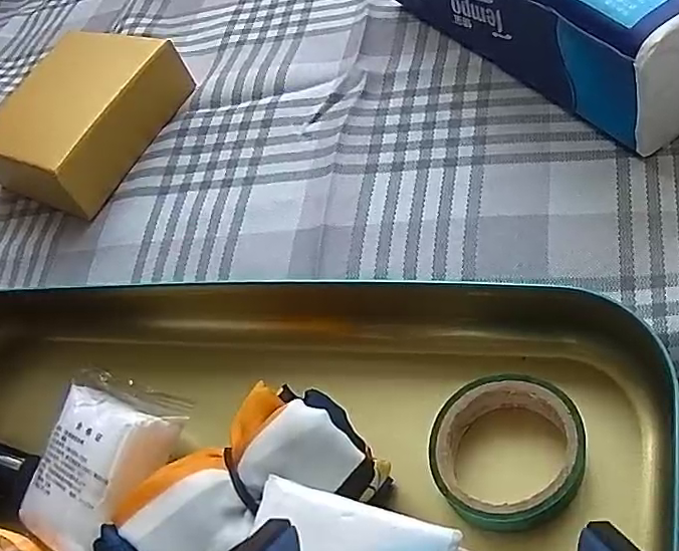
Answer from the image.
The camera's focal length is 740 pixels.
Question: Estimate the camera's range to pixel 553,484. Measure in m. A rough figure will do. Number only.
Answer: 0.21

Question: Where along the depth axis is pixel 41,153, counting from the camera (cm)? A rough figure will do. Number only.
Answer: 32

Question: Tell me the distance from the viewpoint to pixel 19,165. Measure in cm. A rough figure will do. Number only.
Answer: 33

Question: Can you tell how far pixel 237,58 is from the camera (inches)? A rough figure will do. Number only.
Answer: 15

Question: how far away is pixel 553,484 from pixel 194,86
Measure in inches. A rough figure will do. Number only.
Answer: 10

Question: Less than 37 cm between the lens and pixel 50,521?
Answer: yes

